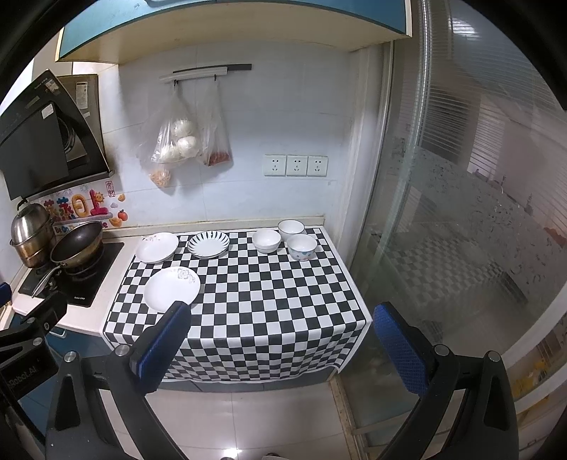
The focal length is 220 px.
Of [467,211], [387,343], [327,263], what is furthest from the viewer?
[327,263]

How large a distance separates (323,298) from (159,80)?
3.435ft

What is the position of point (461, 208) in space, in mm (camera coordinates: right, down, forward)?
(448, -73, 403)

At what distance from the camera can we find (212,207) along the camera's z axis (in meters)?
0.973

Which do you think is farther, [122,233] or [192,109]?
[122,233]

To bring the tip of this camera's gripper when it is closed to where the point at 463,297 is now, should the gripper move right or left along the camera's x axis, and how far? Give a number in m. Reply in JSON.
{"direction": "right", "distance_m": 0.464}

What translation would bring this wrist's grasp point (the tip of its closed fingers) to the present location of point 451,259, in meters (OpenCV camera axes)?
(0.451, 0.023, 0.321)

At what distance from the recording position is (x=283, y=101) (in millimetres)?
742

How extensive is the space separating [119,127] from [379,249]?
1.222 m

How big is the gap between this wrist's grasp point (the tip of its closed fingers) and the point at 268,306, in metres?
0.593

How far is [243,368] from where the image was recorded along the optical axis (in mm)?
678

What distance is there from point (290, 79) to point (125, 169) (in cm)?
82.0

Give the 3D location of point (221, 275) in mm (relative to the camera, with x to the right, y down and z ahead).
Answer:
(-223, 141, 786)

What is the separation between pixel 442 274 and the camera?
1.592 feet

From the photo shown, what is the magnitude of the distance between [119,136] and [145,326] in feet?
2.592

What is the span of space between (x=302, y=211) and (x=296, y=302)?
1.613 feet

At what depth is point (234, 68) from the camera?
0.623 m

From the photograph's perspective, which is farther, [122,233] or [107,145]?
[122,233]

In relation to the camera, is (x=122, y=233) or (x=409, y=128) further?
(x=122, y=233)

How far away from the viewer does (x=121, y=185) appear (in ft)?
2.686

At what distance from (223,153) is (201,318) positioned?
0.617 meters

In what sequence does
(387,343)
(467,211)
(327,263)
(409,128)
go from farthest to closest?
(327,263) → (409,128) → (467,211) → (387,343)

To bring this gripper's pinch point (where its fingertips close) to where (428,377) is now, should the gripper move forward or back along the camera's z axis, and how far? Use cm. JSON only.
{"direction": "back", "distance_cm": 7.2}

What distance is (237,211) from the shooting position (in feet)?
3.290

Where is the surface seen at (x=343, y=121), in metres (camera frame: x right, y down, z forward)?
(0.265, -0.502, 0.818)

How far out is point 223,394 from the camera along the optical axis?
1.024 metres

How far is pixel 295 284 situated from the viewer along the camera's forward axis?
2.547ft
